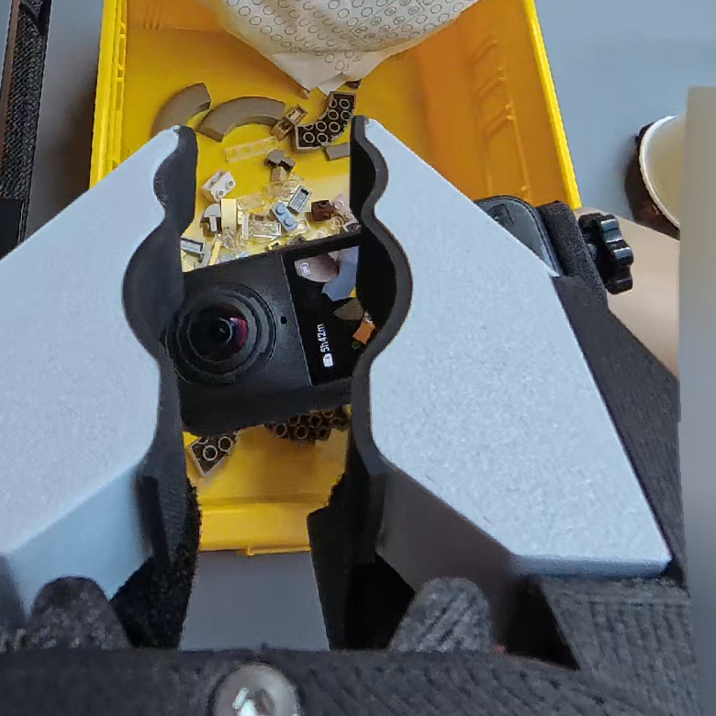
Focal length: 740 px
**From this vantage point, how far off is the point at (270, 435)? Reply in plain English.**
Close to 366 millimetres.

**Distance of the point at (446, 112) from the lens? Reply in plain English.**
About 419 millimetres.

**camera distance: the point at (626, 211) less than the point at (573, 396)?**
No

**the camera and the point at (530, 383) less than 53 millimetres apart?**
No

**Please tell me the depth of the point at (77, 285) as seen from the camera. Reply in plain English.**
Looks like 91 millimetres.

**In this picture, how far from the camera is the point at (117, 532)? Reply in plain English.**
Around 74 millimetres.

